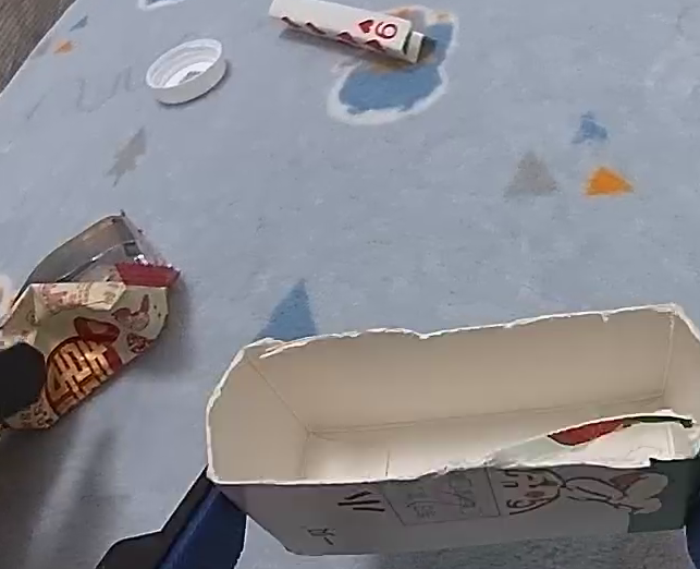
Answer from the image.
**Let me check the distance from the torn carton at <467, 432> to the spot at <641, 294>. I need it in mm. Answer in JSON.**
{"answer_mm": 98}

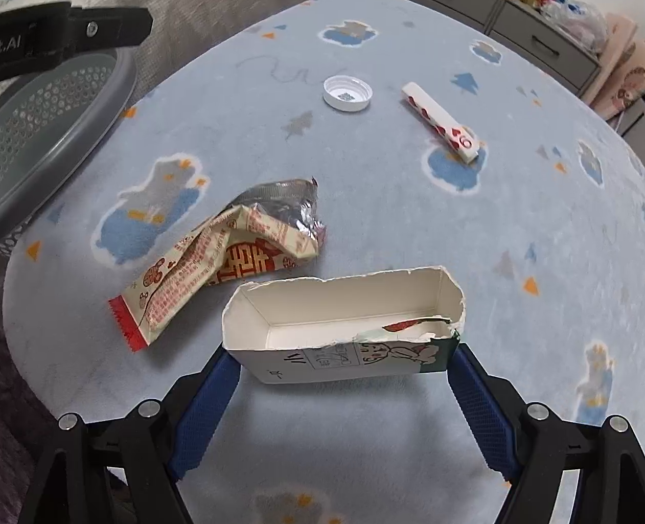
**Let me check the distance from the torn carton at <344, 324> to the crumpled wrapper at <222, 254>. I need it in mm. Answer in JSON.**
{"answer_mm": 65}

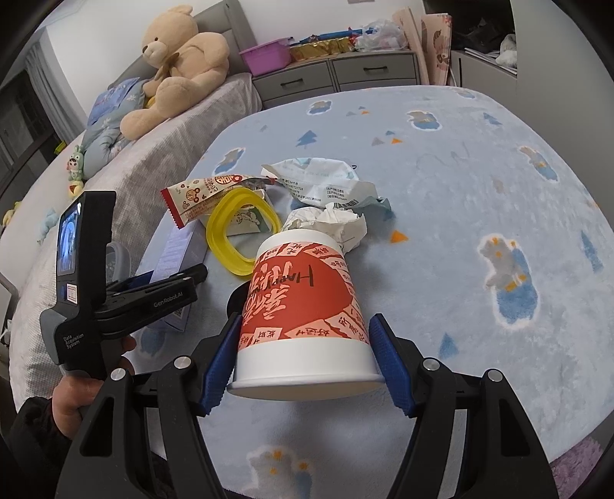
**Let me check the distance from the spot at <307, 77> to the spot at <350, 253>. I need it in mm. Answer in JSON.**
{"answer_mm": 1301}

